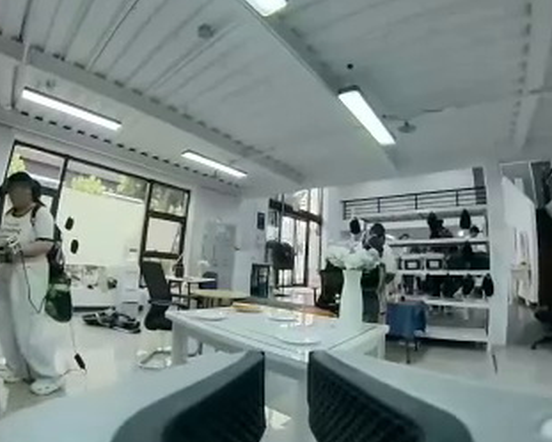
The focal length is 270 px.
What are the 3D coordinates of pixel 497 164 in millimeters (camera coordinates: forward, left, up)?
(3148, -3210, 820)

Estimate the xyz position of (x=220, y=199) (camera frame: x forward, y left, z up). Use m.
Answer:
(5.626, 1.176, 0.456)

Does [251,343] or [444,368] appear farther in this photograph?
[444,368]

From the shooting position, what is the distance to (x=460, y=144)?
3.392m

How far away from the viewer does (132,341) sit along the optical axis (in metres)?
2.848

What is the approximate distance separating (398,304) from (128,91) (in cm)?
385.1

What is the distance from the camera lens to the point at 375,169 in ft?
14.795

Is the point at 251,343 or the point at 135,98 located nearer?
the point at 251,343

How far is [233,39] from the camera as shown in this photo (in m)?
2.044

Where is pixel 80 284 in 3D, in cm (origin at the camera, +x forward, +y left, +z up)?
(392.0, 331.4, -109.2)

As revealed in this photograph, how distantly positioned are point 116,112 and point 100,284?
114.94 inches

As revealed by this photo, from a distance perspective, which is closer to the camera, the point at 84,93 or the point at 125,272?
the point at 84,93

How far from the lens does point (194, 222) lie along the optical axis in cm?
517.2

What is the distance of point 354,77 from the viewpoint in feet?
7.876

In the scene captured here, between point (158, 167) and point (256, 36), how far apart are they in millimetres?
3640

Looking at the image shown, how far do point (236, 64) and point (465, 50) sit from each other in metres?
2.110

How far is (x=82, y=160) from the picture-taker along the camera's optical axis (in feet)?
13.388

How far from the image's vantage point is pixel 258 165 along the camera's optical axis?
14.622 feet

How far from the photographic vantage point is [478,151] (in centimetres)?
336.1

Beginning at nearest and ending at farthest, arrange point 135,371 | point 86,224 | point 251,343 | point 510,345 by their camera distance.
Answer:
point 251,343, point 135,371, point 510,345, point 86,224

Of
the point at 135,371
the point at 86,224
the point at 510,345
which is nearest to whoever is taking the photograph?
the point at 135,371

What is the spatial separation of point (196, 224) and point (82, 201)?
214.2cm

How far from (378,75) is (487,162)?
2369 millimetres
